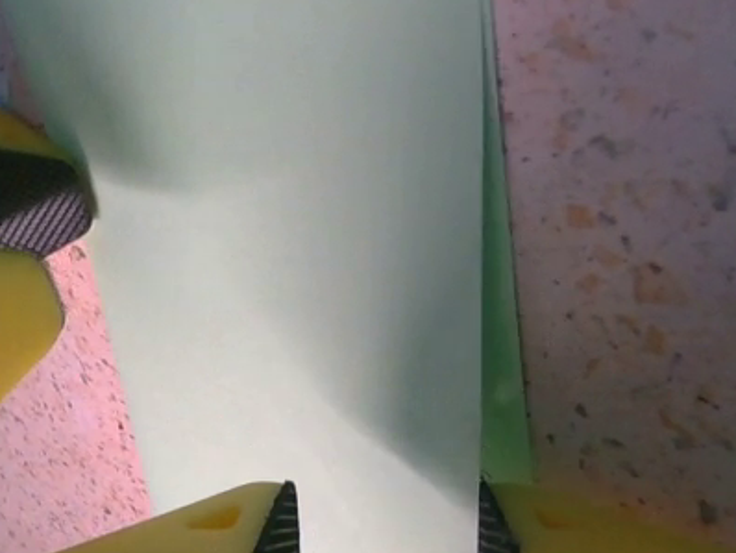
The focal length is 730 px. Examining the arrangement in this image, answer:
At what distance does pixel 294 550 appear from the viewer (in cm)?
9.4

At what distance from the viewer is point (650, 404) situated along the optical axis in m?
0.08

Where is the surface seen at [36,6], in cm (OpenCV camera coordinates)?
(-5.7, -4.7, 12.3)

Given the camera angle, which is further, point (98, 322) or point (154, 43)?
point (98, 322)

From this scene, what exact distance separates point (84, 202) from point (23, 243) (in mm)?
14

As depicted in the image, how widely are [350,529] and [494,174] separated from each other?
0.251 ft

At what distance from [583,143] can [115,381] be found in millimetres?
133

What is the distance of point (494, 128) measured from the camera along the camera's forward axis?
75 millimetres

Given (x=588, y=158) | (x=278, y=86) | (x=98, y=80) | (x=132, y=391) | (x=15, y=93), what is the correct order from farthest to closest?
(x=132, y=391) > (x=15, y=93) > (x=98, y=80) > (x=278, y=86) > (x=588, y=158)

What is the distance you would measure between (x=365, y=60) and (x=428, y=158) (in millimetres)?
13

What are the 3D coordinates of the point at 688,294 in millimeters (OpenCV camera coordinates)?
(31, 2, 69)

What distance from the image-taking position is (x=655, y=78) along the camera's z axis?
0.06m

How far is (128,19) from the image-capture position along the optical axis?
10.8 cm

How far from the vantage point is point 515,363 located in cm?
8.7

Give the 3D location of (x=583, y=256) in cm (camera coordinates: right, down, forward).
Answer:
(2.2, -0.2, 7.5)

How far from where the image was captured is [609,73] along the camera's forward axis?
0.213 feet

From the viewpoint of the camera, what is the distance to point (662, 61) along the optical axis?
0.06m

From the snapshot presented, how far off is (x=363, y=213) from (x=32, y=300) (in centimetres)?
5.1

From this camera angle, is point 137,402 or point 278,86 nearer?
point 278,86

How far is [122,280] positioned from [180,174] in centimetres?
3.9

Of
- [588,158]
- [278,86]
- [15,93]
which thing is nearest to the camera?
[588,158]

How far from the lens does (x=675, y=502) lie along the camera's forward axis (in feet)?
0.27

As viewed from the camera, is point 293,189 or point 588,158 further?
point 293,189
